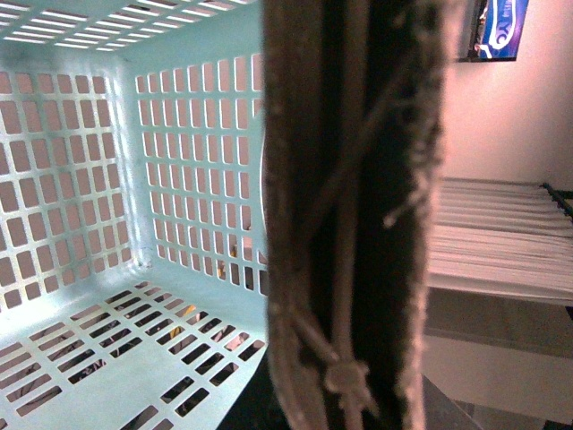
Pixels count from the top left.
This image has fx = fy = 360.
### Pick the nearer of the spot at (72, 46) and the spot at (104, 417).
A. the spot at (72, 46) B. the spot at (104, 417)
B

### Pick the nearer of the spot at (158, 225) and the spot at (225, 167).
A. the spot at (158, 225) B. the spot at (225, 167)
B

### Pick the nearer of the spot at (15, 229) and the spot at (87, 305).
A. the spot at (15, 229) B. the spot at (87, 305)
A

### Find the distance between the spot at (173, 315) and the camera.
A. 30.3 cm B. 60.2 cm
A

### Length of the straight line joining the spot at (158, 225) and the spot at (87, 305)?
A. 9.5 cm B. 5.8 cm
A

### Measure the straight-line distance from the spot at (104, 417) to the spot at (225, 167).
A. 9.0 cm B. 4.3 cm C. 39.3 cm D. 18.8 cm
D

